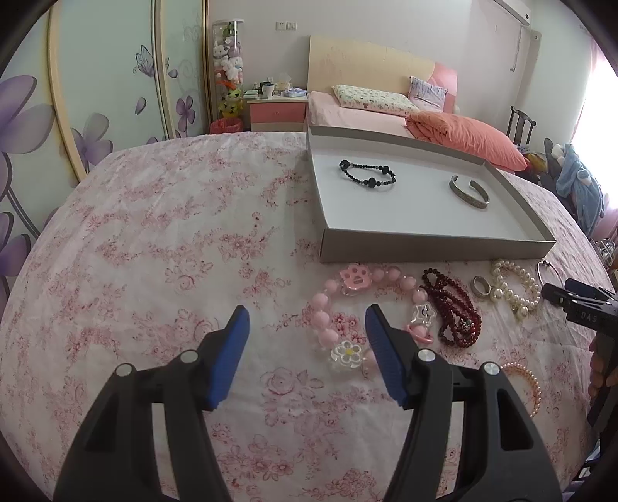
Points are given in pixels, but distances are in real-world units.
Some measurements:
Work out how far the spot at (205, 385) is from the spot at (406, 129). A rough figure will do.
165 cm.
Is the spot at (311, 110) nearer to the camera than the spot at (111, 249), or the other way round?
The spot at (111, 249).
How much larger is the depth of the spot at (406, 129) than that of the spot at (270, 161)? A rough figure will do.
103 cm.
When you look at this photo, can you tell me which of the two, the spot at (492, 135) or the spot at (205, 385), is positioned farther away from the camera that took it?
The spot at (492, 135).
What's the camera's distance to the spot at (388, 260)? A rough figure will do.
18 cm.
